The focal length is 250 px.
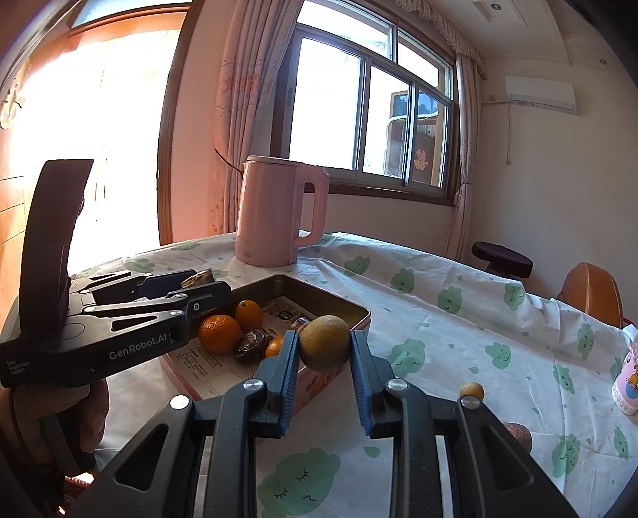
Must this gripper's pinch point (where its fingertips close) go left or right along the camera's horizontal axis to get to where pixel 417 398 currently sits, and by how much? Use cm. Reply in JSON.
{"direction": "right", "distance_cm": 3.0}

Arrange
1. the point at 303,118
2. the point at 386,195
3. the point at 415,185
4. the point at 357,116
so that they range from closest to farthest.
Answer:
1. the point at 303,118
2. the point at 357,116
3. the point at 386,195
4. the point at 415,185

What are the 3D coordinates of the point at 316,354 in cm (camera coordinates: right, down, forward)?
(-0.2, 3.6, 10.7)

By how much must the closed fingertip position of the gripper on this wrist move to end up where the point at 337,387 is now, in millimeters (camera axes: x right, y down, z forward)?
(14, 72, 89)

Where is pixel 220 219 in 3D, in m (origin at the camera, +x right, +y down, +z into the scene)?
(-0.446, -0.243, 0.993)

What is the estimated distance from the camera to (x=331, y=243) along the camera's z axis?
0.524 m

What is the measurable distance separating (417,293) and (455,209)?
2086 mm

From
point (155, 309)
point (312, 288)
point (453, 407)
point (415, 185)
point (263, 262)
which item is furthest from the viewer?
point (415, 185)

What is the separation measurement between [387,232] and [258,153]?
1.074 m

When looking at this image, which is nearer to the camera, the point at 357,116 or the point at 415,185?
the point at 357,116

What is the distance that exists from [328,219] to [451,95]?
1.891 meters

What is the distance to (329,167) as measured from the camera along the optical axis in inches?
53.01

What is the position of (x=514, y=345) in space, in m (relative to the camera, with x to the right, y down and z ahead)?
(0.294, 0.108, 0.277)

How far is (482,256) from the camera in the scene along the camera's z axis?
1.698 meters

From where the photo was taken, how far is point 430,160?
1903 millimetres

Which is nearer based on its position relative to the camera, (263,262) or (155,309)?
(155,309)

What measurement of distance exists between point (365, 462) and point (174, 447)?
0.154m

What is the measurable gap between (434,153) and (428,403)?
2391 mm

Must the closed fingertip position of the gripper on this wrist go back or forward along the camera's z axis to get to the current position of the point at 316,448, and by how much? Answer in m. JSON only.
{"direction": "forward", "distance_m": 0.024}

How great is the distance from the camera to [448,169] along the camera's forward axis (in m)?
1.947

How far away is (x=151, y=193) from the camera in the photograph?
0.874 metres

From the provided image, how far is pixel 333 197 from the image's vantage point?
54.17 inches

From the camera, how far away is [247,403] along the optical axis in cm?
6.8

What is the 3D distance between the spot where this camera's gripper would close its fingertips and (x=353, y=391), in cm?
11.6

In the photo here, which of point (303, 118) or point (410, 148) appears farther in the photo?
point (410, 148)

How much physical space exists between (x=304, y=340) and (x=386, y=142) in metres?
1.835

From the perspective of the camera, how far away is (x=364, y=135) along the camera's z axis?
139.0 cm
